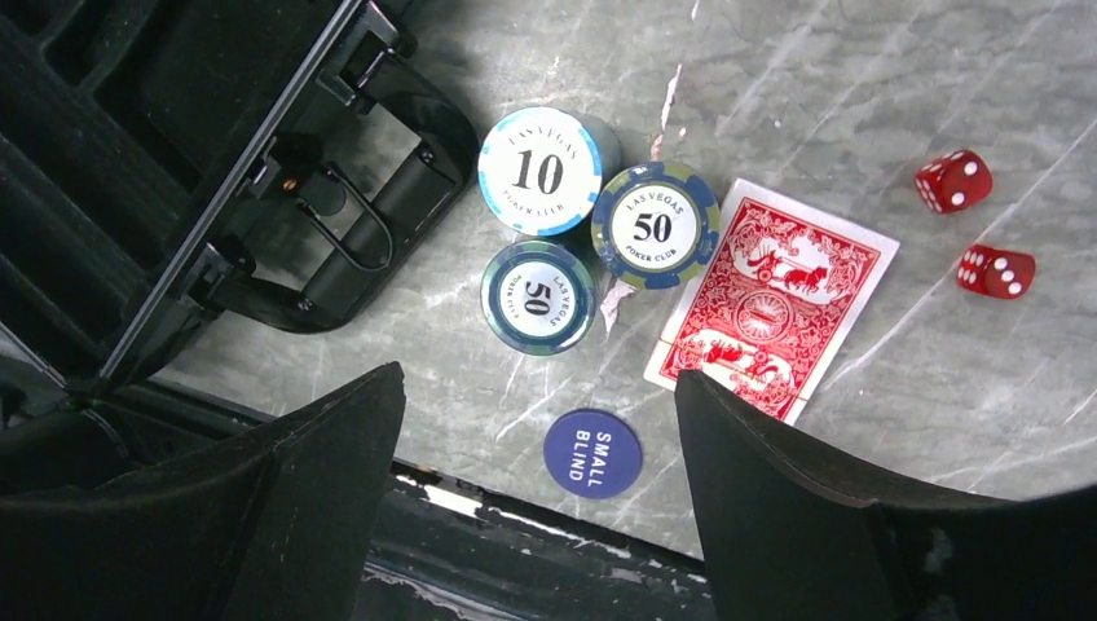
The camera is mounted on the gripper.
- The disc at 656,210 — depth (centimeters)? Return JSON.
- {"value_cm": 17.3}
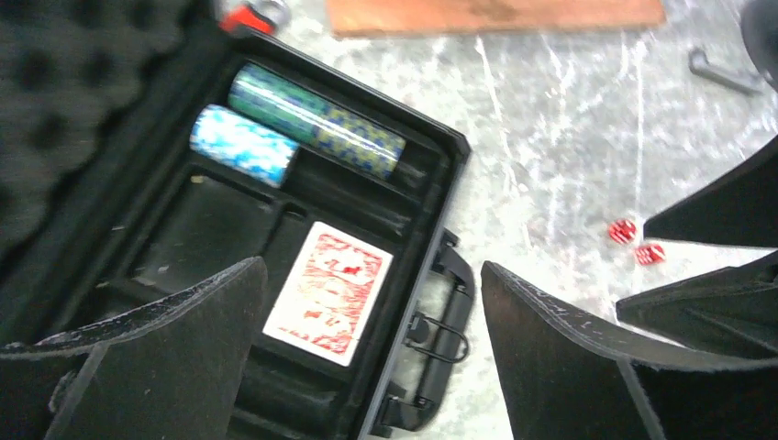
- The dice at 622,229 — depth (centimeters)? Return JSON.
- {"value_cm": 40.1}
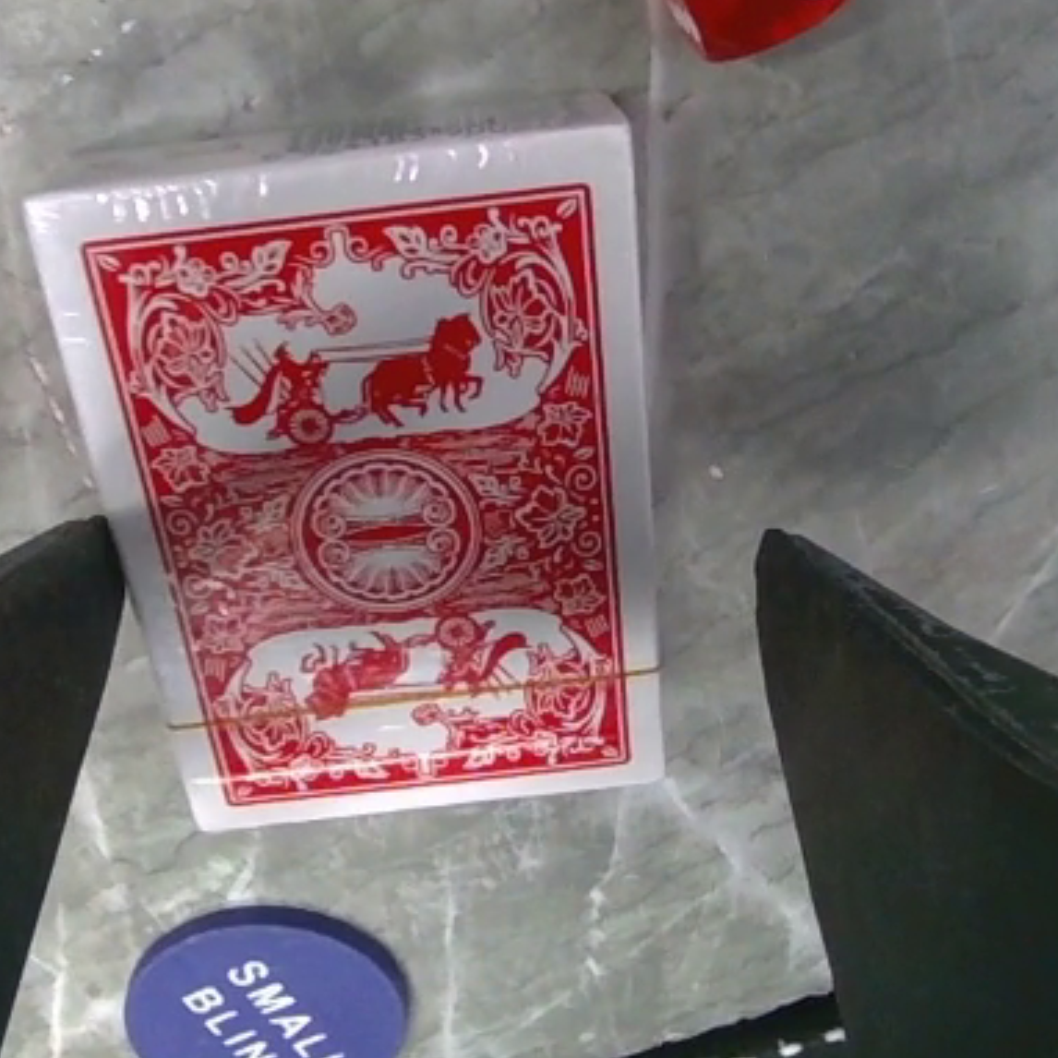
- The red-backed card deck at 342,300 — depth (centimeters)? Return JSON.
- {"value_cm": 13.1}
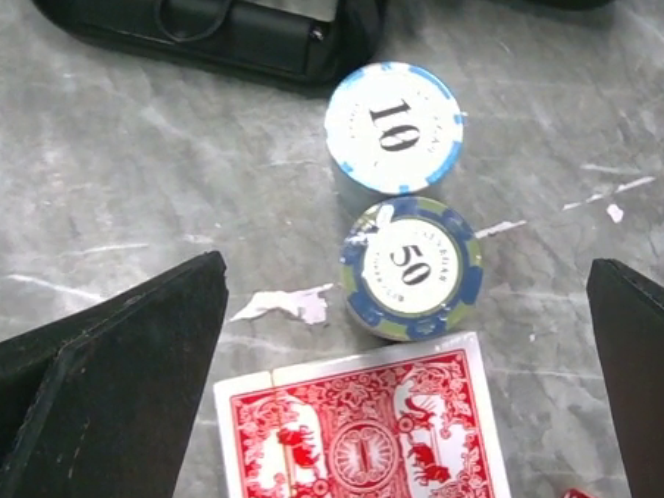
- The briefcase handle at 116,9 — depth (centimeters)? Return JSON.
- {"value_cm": 23.4}
